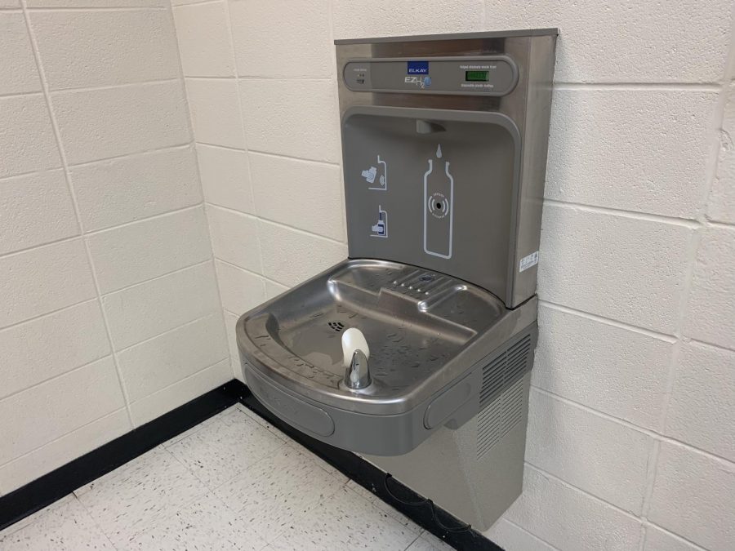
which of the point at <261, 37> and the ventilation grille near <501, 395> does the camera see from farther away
the point at <261, 37>
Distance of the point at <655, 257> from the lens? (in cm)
139.8 centimeters
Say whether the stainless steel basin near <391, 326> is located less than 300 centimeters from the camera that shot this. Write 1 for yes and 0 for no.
1
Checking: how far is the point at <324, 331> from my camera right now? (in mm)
1622 millimeters
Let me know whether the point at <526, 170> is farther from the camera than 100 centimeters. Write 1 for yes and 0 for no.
1
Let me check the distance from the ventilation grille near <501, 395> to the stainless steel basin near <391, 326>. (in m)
0.259 meters
